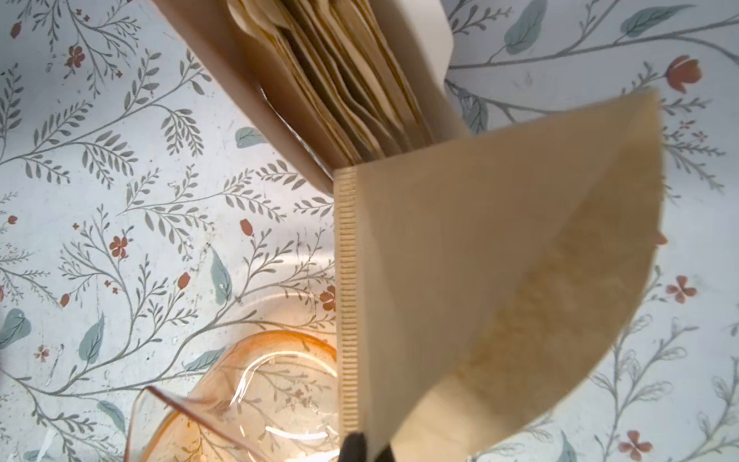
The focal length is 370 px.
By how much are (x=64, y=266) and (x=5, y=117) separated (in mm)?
100

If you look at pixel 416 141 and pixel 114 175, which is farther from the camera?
pixel 114 175

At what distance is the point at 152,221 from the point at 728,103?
30.9cm

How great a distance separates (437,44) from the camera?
0.128 m

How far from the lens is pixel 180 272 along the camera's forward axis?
22.4 cm

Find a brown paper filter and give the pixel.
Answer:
(488,273)

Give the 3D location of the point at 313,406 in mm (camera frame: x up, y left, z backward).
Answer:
(-94, 32, -210)

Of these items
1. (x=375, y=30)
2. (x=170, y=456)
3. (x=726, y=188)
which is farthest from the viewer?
(x=170, y=456)

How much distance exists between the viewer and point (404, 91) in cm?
13.5

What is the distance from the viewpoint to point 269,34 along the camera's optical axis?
111mm

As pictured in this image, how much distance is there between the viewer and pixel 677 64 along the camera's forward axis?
18.2 cm

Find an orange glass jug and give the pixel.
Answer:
[224, 437]

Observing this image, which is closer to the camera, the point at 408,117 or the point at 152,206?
the point at 408,117

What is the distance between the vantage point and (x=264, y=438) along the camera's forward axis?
0.215 meters

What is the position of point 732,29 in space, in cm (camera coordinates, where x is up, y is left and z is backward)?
(8.8, -17.0, -17.8)

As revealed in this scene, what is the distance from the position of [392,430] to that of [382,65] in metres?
0.105

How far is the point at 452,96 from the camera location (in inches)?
7.82

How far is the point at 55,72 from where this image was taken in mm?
238

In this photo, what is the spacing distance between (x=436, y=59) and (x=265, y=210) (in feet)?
0.413
